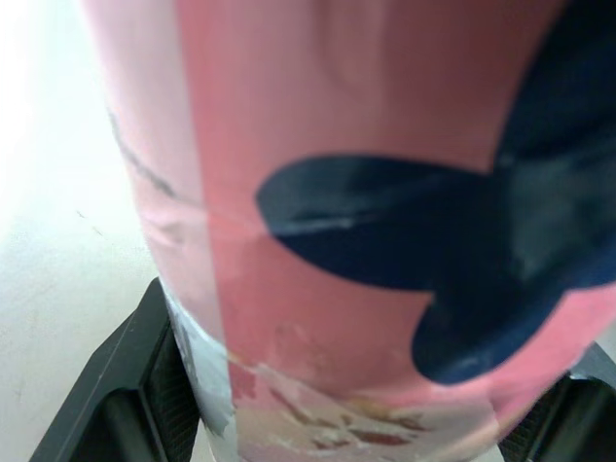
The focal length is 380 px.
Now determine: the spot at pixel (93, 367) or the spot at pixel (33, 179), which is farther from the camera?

The spot at pixel (33, 179)

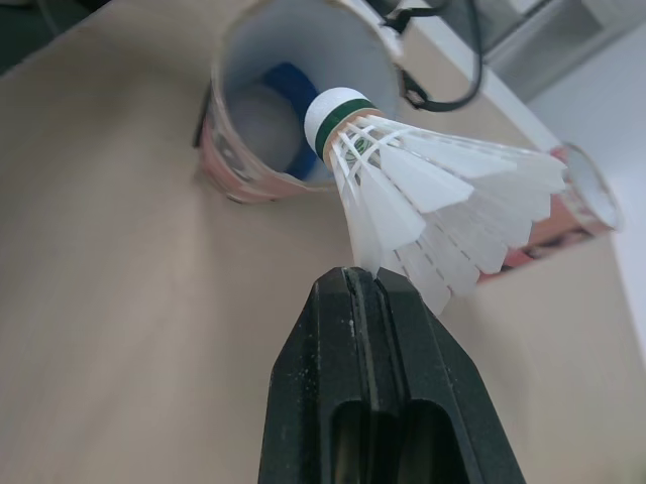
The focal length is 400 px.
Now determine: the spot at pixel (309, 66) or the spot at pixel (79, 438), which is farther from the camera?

The spot at pixel (309, 66)

